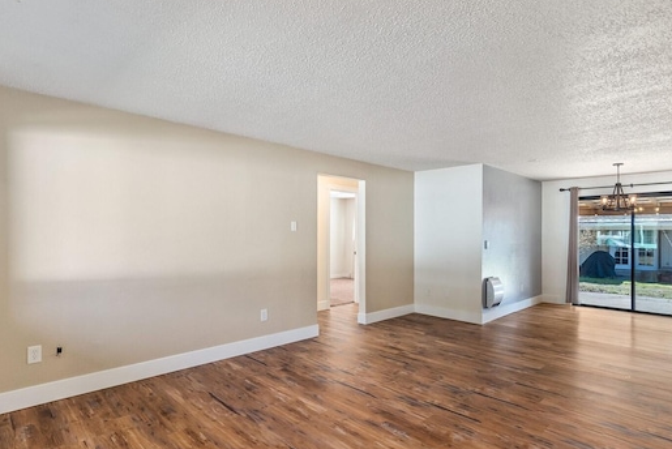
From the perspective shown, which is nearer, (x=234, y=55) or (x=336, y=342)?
(x=234, y=55)

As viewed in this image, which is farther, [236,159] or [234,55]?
[236,159]

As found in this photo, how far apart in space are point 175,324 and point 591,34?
12.3 ft

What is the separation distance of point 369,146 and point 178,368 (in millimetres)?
3122

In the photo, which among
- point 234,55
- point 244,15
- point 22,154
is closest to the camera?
point 244,15

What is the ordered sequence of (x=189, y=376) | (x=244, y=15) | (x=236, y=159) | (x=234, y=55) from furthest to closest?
(x=236, y=159), (x=189, y=376), (x=234, y=55), (x=244, y=15)

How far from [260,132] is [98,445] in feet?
9.62

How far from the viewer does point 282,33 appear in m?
2.04

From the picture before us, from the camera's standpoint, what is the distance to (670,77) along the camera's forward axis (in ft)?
8.36

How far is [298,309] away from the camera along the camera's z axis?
459cm

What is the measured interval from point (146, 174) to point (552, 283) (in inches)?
283

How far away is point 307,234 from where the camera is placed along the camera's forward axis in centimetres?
469

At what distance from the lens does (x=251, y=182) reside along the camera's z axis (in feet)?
13.6

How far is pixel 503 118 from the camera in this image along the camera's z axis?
3.43 m

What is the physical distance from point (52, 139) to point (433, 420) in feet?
11.7

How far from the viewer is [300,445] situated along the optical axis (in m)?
2.30

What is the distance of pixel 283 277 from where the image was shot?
14.5ft

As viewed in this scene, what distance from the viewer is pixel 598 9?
183 centimetres

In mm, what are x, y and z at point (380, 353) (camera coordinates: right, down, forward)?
(481, 1414, 4116)

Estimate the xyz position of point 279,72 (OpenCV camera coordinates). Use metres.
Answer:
(-0.37, -0.98, 2.50)

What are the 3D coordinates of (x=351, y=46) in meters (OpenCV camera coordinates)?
(0.08, -0.99, 2.17)

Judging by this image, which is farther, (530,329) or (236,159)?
(530,329)

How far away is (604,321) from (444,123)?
174 inches
